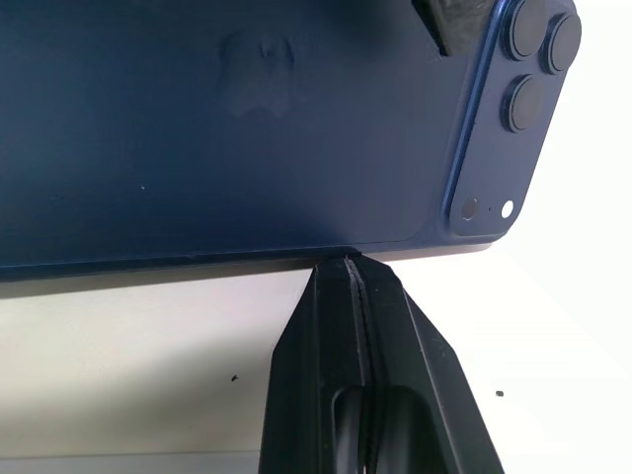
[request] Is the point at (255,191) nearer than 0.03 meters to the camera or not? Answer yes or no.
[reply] no
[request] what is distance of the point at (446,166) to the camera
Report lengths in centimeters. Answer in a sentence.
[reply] The z-distance from the camera to the point at (446,166) is 10.7 centimeters.
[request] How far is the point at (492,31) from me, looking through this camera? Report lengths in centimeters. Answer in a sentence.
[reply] The camera is separated from the point at (492,31) by 9.5 centimeters.
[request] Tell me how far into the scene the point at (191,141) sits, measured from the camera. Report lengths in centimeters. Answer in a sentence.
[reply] The distance between the lens and the point at (191,141) is 7.5 centimeters.
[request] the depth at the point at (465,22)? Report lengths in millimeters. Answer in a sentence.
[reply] Along the camera's viewing axis, the point at (465,22) is 72 millimeters out.
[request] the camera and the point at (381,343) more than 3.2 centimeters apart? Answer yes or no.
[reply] yes
